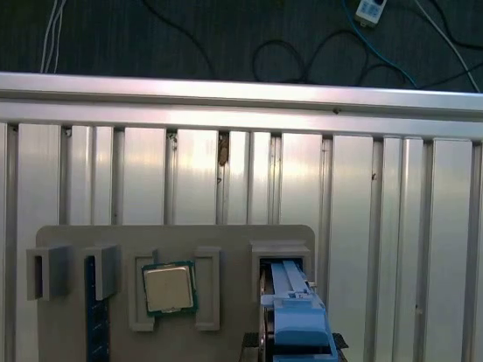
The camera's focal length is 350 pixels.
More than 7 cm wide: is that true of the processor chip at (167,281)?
Nope.
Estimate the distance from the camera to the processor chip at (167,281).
24.7 cm.
